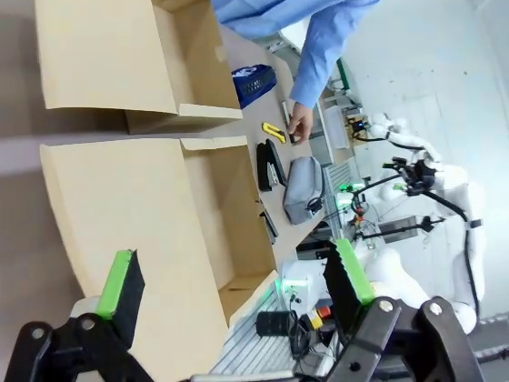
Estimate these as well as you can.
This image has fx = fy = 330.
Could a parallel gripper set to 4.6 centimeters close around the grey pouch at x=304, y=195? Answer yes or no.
no
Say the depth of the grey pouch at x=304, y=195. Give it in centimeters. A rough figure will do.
~84 centimeters
